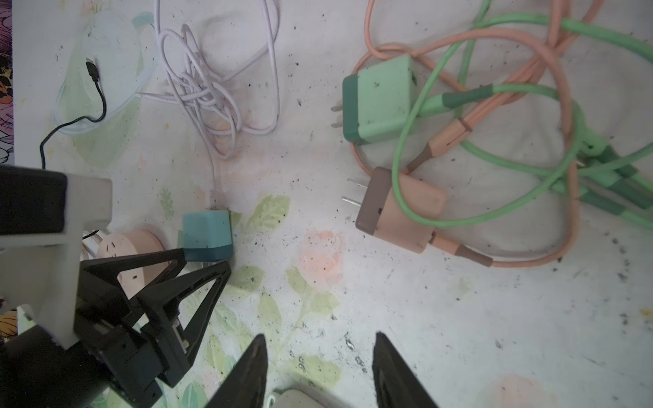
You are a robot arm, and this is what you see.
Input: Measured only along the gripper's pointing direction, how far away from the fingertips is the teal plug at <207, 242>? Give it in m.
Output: Roughly 0.112 m.
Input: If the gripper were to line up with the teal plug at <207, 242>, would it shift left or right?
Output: Left.
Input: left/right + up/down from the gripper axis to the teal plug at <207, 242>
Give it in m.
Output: Left 0.104 m and down 0.028 m.
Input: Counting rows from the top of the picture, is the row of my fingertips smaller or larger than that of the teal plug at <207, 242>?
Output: Larger.
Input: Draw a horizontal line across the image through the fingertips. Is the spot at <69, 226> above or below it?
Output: Above.
